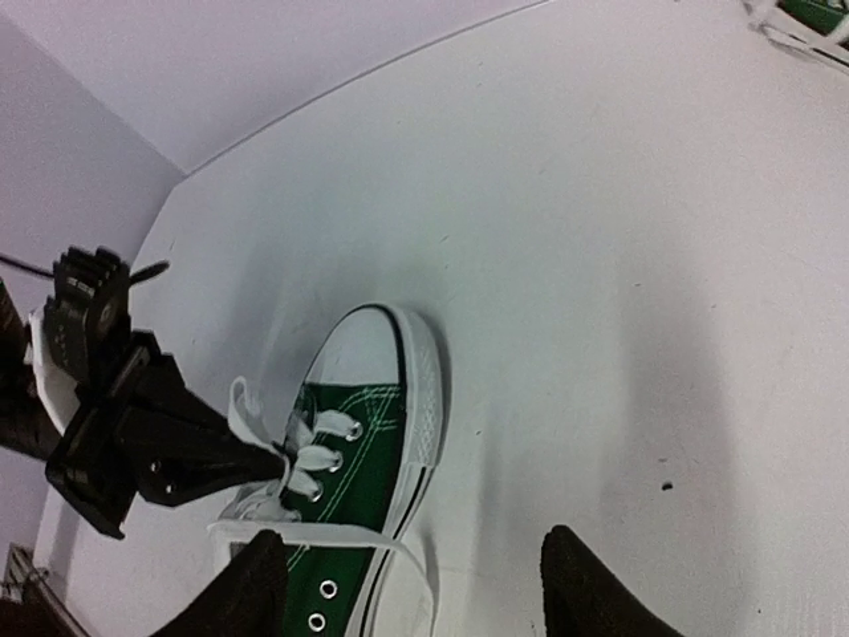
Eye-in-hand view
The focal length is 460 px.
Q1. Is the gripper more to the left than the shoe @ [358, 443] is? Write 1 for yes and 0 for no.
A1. 0

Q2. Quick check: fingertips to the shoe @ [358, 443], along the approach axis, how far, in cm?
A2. approximately 9.7 cm

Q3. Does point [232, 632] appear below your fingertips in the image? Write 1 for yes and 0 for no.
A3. 1

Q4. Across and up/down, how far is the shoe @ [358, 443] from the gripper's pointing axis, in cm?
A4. 2.8 cm to the left / 5.5 cm down

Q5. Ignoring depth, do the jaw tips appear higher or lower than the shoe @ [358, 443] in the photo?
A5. lower

